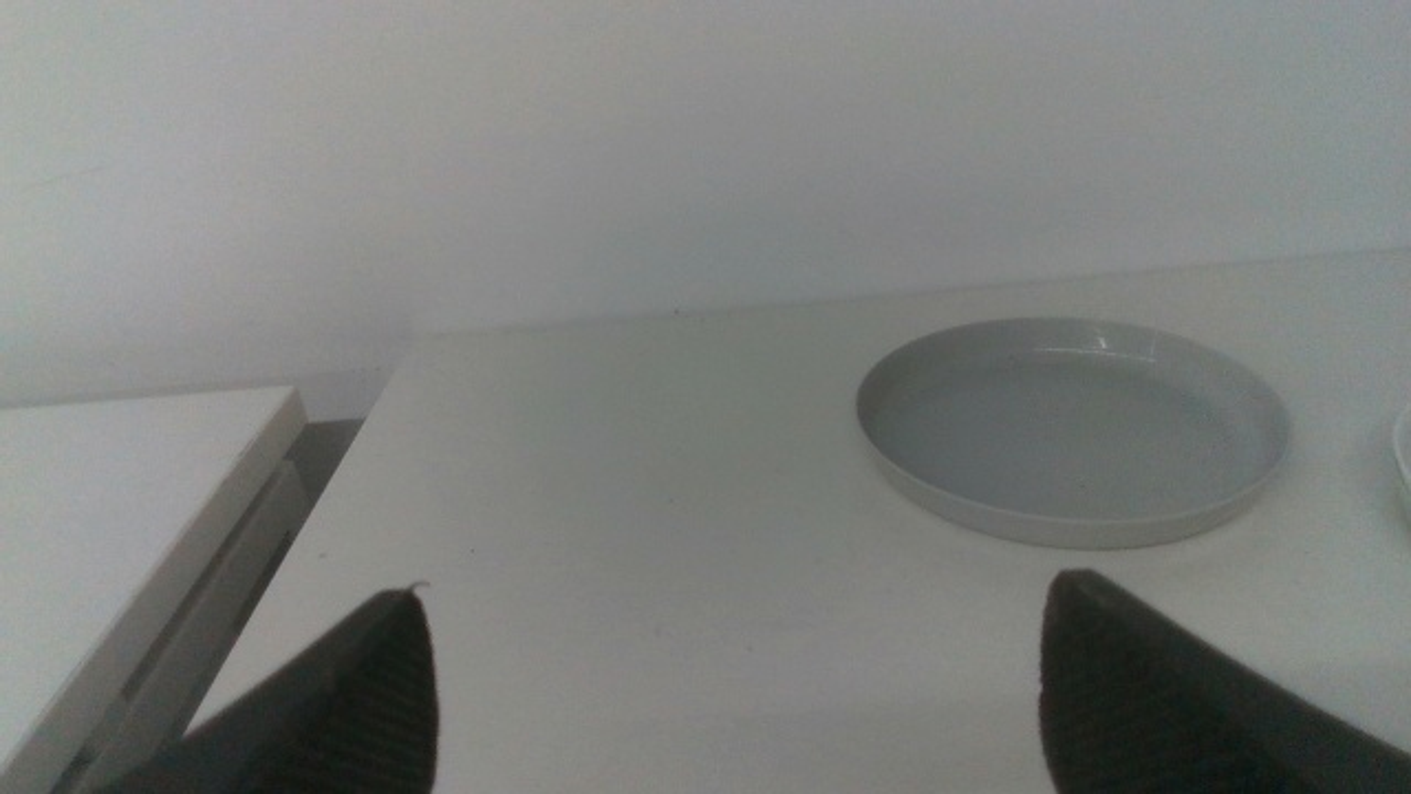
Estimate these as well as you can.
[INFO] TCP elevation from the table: 18 cm
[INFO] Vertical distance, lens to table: 27 cm
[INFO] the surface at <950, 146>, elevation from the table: 9 cm
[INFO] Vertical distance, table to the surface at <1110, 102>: 11 cm
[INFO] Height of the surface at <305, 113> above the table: 15 cm
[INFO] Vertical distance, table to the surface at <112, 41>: 20 cm
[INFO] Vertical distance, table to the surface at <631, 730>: 0 cm
